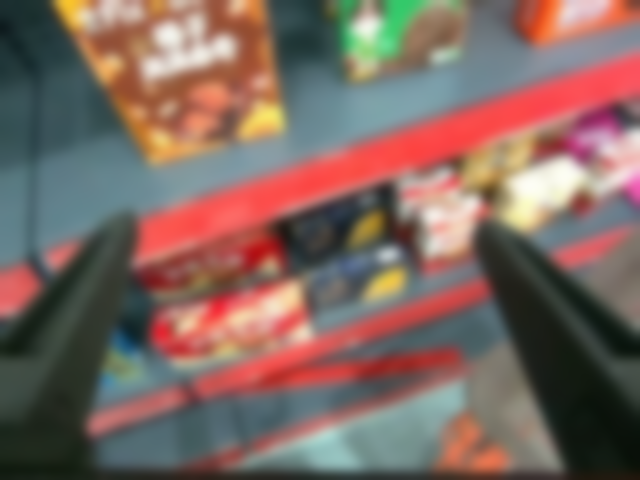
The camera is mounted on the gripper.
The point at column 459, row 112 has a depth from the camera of 41.6 cm.
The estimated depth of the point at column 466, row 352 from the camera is 113.7 cm.
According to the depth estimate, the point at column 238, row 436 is 104.5 cm from the camera.
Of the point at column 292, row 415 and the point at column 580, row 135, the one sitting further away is the point at column 292, row 415.
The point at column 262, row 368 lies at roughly 74.2 cm from the camera.
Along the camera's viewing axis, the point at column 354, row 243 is 82.9 cm out.
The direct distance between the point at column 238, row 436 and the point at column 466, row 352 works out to 59.9 cm.
